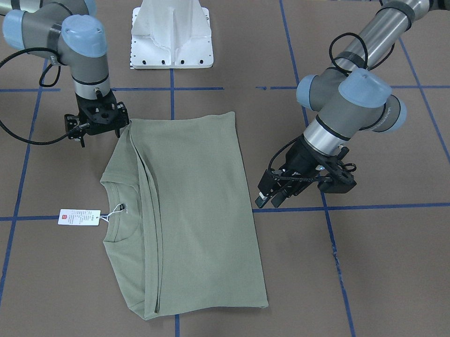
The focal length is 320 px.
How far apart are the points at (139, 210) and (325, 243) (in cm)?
47.6
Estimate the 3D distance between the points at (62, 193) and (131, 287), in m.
0.30
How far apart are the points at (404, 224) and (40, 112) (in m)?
1.05
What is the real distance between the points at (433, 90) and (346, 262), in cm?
68.2
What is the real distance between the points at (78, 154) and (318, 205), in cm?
66.6
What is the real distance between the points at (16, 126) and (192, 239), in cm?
59.9
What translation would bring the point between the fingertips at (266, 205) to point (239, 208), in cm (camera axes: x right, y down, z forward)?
-4.7, 1.8, 10.1
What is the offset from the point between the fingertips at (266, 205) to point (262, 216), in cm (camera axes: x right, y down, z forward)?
1.4, 4.2, 11.0
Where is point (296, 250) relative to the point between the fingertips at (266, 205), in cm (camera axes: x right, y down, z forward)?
9.4, 12.1, 7.8
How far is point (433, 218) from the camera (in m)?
0.86
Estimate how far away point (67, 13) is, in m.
0.66
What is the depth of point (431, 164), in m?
0.93
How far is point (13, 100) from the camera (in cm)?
96.1
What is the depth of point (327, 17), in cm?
116.7
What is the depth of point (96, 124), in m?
0.66
